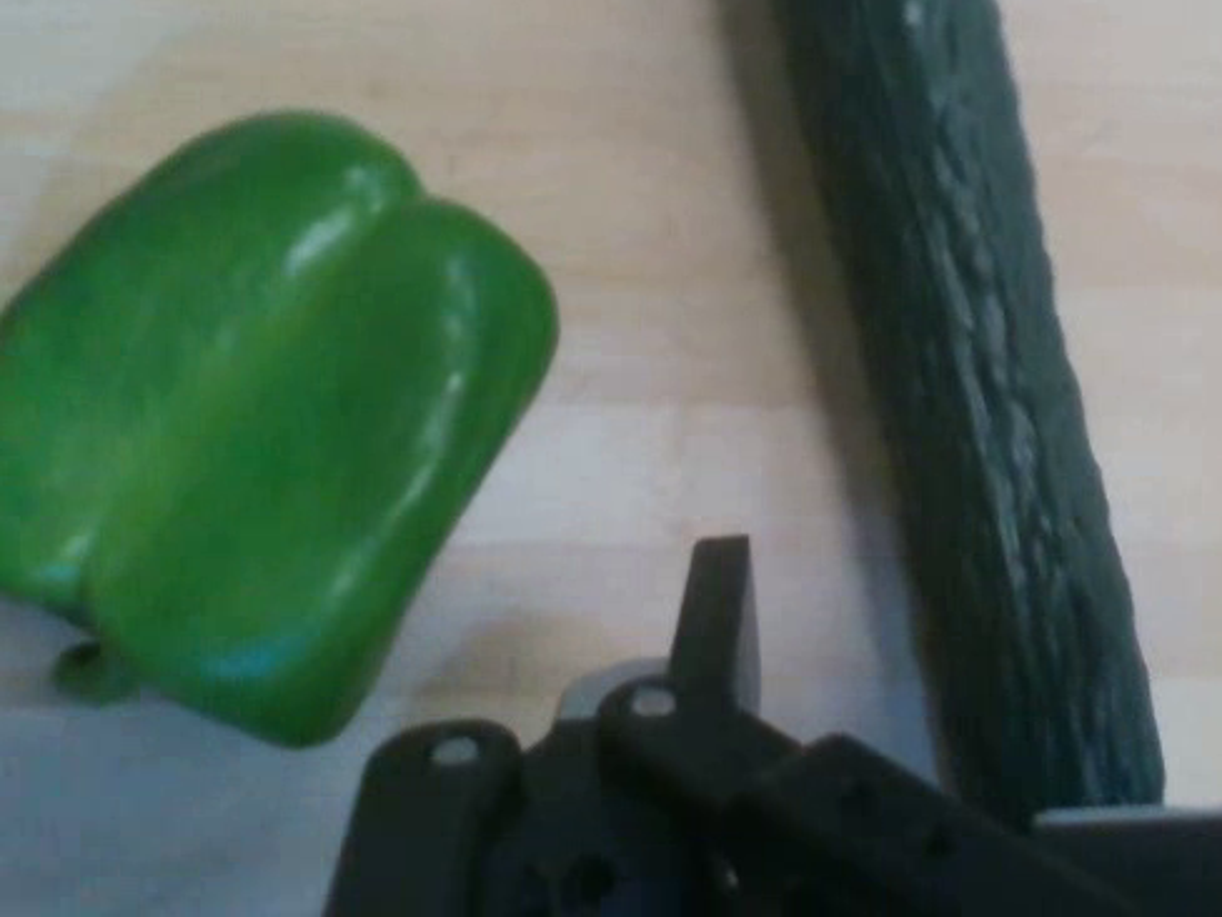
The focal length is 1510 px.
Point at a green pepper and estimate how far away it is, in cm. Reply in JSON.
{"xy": [264, 444], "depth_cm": 19.2}
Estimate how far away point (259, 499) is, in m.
0.190
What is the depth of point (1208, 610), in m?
0.277
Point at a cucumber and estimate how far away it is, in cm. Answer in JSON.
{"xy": [965, 269], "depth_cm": 24.2}
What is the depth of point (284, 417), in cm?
19.3
